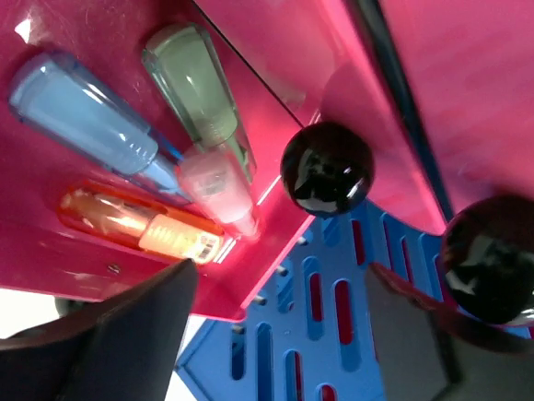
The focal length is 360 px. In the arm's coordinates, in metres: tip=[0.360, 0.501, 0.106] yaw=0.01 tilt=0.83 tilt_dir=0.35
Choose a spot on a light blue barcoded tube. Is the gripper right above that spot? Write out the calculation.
Light blue barcoded tube: pixel (58, 97)
Going straight down, the gripper lands at: (216, 222)
Gap right in the image ~ -0.047 m
Gap up in the image ~ 0.070 m
Image right, in the arm's axes = (cos(yaw), sin(yaw)) = (cos(0.01), sin(0.01)) = (1.000, 0.010)
Image up, in the arm's axes = (-sin(yaw), cos(yaw)) = (-0.010, 1.000)
Move = gap right * image right + gap up * image up = -0.047 * (1.000, 0.010) + 0.070 * (-0.010, 1.000) = (-0.048, 0.070) m
New position = tip + move = (0.360, 0.501) + (-0.048, 0.070) = (0.312, 0.571) m
Distance to move = sqrt((-0.048)**2 + 0.070**2) = 0.085 m
Lined up (within 0.02 m)? 0.085 >= 0.02, so no
